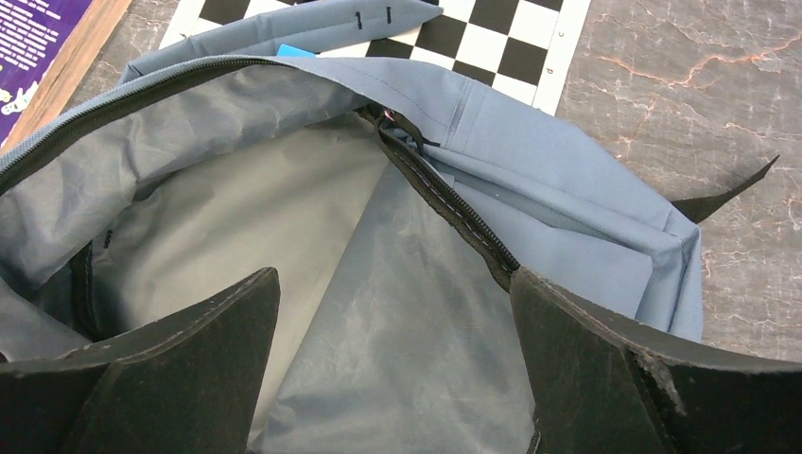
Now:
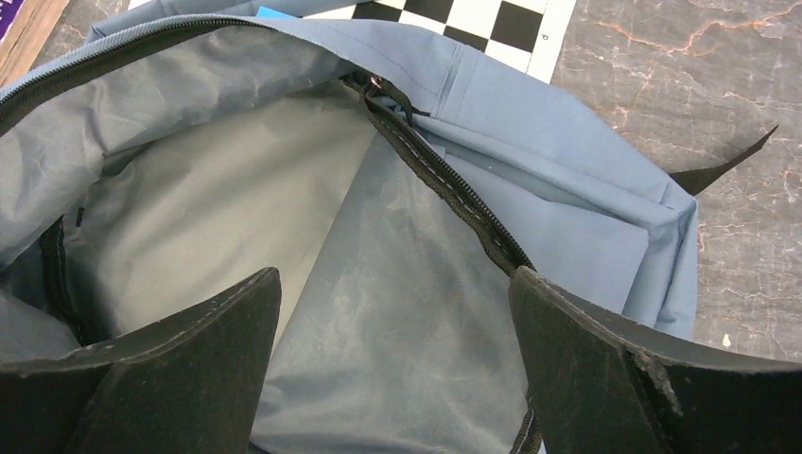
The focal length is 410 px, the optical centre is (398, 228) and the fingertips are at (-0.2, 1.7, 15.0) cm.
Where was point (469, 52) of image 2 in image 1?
[477, 87]
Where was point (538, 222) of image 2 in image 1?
[544, 248]
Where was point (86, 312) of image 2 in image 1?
[109, 330]
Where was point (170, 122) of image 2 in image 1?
[198, 152]
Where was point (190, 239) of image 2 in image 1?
[210, 261]
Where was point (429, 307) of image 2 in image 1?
[439, 330]
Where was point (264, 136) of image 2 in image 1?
[282, 165]
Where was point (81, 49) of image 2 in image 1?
[122, 87]
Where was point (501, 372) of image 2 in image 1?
[509, 393]
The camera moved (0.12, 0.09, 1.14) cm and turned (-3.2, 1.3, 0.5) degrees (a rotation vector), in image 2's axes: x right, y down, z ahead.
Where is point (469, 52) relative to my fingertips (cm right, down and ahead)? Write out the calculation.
Same point in image 1: (477, 87)
Lens distortion: small
With the camera's turn undone = (477, 87) rotated by (3.2, -1.3, -0.5) degrees = (468, 61)
Shift in y = 61 - 52 = 9 px, too small to triangulate
Estimated depth ≈ 27.3 cm
Right of the camera = (x - centre x) * depth / focal length = (469 - 398) * 27.3 / 410 = 4.7 cm
Down from the camera = (y - centre y) * depth / focal length = (52 - 228) * 27.3 / 410 = -11.7 cm
Offset = (right, down, depth) - fingertips = (4.7, -11.7, 27.3) - (-0.2, 1.7, 15.0) = (4.9, -13.4, 12.3) cm
Between the fingers? no
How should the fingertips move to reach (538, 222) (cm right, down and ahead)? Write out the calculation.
Same point in image 1: (544, 248)
Lens distortion: small
With the camera's turn undone = (544, 248) rotated by (3.2, -1.3, -0.5) degrees = (534, 224)
Shift in x = 534 - 538 = -4 px, too small to triangulate
Estimated depth ≈ 25.9 cm
Right of the camera = (x - centre x) * depth / focal length = (538 - 398) * 25.9 / 410 = 8.8 cm
Down from the camera = (y - centre y) * depth / focal length = (222 - 228) * 25.9 / 410 = -0.4 cm
Offset = (right, down, depth) - fingertips = (8.8, -0.4, 25.9) - (-0.2, 1.7, 15.0) = (9.0, -2.1, 10.9) cm
Between the fingers? no
